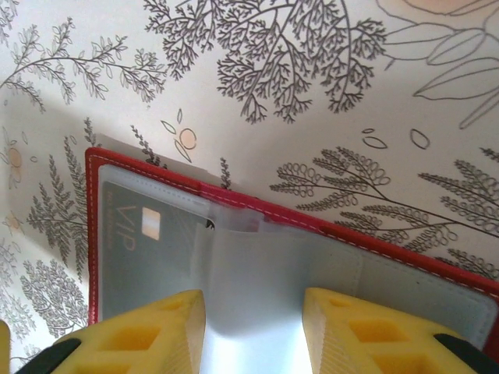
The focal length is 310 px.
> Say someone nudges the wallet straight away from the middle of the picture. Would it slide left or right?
left
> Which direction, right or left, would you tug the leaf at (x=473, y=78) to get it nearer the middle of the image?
left
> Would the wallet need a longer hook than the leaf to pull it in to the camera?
yes
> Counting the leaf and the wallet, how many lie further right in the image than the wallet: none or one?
one
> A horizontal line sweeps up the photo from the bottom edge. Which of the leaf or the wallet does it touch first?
the wallet
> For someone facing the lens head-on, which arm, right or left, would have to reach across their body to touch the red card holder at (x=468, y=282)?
right
